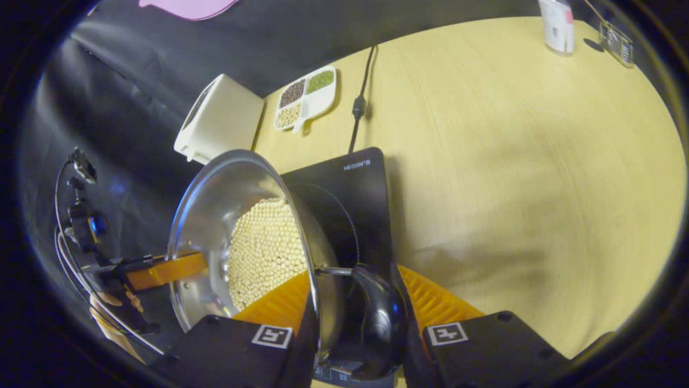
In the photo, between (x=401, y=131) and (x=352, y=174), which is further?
(x=401, y=131)

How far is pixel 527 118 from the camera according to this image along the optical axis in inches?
7.89

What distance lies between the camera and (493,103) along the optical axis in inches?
9.15

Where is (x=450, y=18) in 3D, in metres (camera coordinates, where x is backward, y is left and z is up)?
(-0.288, -0.220, 0.414)

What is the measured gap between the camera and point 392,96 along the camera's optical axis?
330mm

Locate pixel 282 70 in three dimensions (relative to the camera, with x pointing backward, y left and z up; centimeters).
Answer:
(-47.0, 16.1, 34.7)

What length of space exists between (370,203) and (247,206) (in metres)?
0.16

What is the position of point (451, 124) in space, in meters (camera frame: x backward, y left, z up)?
(-0.261, -0.142, 0.103)

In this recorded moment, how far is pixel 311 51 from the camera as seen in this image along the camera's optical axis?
1.355 feet

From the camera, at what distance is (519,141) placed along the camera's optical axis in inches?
8.00

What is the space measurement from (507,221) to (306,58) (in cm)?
53.7

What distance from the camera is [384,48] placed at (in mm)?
384

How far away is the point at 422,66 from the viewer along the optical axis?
12.46 inches

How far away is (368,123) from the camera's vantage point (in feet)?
1.11

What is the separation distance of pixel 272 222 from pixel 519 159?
298 millimetres

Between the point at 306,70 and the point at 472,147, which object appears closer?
the point at 472,147

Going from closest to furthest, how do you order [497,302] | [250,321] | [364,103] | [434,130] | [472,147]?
[250,321] → [497,302] → [472,147] → [434,130] → [364,103]

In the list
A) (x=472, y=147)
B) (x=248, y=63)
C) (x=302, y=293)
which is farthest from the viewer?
(x=248, y=63)

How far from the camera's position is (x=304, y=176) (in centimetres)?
29.2

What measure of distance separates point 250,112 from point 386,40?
381mm

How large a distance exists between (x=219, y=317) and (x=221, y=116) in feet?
1.58

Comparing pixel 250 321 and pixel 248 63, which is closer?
pixel 250 321

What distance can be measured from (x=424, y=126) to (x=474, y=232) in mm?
173
